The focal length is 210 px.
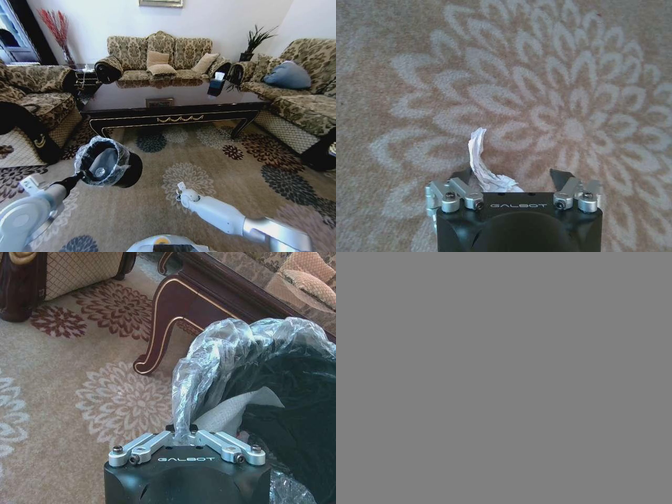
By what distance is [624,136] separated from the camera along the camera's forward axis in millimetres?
286

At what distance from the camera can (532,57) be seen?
27.9cm

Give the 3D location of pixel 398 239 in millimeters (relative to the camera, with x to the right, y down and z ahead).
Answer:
(-93, 101, 183)

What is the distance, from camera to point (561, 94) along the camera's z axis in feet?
0.903

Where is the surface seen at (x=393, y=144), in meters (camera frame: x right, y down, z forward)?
(-0.106, 0.017, 0.201)

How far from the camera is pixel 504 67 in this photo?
263mm

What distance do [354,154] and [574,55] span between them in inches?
11.72

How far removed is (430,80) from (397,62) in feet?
0.134

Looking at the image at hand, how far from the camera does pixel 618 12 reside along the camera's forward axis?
0.353 m

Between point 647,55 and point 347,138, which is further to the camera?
point 647,55

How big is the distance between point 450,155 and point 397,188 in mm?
58

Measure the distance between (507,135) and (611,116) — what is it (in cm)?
16.0

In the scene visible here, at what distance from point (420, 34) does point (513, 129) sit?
0.157 meters

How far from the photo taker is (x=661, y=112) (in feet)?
1.046

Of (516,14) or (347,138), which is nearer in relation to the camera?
(347,138)

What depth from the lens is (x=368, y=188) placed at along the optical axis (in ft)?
0.610

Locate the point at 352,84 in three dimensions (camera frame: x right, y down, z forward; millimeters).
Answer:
(-151, -44, 207)

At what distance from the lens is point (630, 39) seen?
343 millimetres

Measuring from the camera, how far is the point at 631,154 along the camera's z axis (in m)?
0.282

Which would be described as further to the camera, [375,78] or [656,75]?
[656,75]

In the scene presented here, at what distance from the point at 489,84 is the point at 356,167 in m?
0.161

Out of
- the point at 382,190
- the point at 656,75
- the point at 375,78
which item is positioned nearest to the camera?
the point at 382,190

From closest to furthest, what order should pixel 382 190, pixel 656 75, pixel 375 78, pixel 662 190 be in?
pixel 382 190
pixel 375 78
pixel 662 190
pixel 656 75
